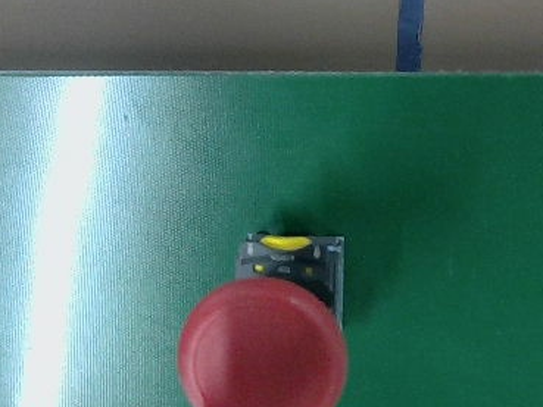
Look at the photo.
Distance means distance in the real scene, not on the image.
The spot at [449, 329] and the spot at [309, 35] are 133 mm apart.
From the spot at [233, 52] to the spot at [69, 83] it is 82 mm.
From where the picture was taken, the spot at [449, 329] is about 216 mm away.
The spot at [194, 241] is at a depth of 226 mm.
The segment joining the spot at [30, 315] and the spot at [194, 241] has a length of 63 mm.
